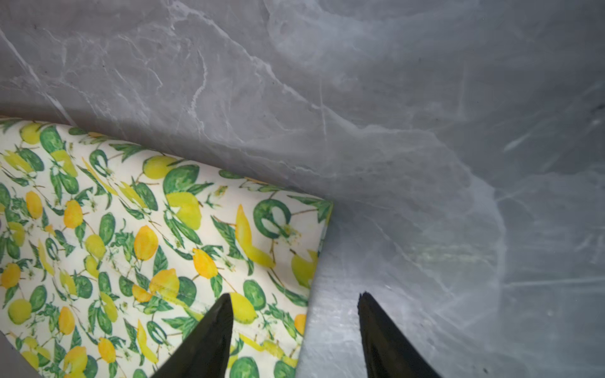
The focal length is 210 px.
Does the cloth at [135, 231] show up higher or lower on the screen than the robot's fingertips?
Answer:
The cloth at [135, 231] is higher in the image.
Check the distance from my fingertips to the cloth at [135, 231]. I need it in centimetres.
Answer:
Estimated at 14.0 cm.
